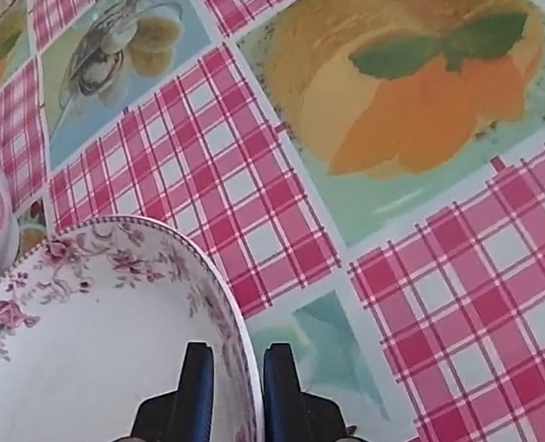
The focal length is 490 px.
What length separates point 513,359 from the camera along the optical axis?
125mm

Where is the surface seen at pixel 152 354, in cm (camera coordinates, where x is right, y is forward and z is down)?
(-4.2, 16.3, 4.7)

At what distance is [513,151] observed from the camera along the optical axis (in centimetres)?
14.5

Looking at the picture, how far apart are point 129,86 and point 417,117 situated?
0.497 ft

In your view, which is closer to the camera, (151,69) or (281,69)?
(281,69)

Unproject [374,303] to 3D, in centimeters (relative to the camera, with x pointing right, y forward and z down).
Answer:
(3.3, 15.0, 2.6)

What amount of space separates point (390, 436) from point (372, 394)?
1.4cm

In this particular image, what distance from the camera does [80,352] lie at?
182 mm

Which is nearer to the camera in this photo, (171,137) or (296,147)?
(296,147)

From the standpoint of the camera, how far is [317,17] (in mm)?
199

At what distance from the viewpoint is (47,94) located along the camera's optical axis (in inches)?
11.01

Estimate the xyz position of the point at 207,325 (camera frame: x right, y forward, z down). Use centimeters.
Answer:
(-2.0, 15.1, 3.3)

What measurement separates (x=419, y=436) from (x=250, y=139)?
127 mm

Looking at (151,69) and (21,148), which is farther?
(21,148)

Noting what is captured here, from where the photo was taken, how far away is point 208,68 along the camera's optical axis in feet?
0.71

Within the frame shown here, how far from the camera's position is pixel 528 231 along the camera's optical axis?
0.14m

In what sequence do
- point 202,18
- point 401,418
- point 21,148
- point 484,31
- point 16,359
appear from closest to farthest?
point 401,418
point 484,31
point 16,359
point 202,18
point 21,148

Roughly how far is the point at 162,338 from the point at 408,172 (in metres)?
0.10

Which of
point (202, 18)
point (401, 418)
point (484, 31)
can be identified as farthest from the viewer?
point (202, 18)

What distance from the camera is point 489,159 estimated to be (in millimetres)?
148

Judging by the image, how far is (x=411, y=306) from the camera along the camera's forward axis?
5.68 inches

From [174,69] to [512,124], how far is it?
0.16 metres

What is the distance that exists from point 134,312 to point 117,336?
0.044 feet
